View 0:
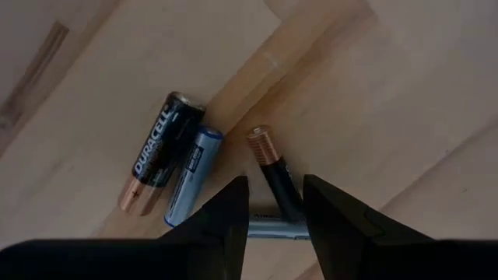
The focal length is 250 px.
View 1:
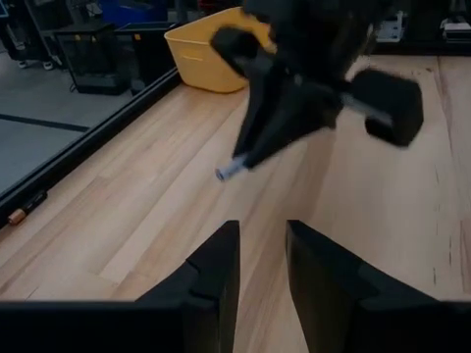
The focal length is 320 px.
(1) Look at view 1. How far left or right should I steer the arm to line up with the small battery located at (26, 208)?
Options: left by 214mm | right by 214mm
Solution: left by 214mm
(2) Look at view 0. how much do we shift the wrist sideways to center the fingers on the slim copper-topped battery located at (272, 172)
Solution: Left by 2mm.
